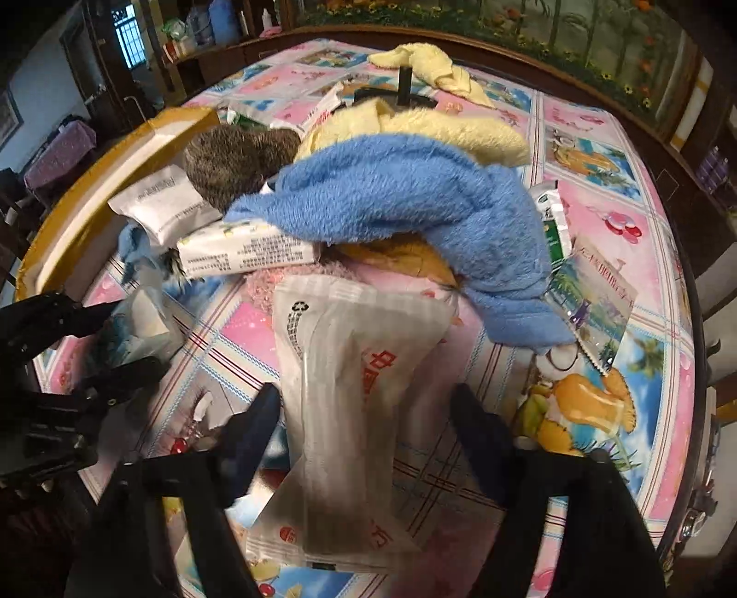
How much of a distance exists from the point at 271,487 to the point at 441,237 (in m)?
0.129

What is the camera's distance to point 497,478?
66mm

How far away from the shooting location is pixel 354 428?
0.301 feet

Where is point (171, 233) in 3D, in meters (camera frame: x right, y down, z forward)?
(-0.118, -0.048, 0.139)

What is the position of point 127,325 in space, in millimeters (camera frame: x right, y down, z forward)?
(-149, 8, 132)

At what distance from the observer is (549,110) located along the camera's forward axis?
0.933 feet

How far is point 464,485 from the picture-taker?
106 millimetres

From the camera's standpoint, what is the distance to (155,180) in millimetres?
151

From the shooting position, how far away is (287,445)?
0.368ft

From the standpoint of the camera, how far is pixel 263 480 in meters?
0.107

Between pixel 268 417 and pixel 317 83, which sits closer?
pixel 268 417

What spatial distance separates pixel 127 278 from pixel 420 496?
231mm

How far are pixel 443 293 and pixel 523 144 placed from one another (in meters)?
0.090

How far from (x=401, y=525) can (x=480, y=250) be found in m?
0.119

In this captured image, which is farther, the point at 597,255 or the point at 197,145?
the point at 597,255

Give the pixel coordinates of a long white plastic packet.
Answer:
[350,359]

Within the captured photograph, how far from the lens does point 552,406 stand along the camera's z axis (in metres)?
0.119

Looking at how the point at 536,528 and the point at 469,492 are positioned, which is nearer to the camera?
the point at 536,528
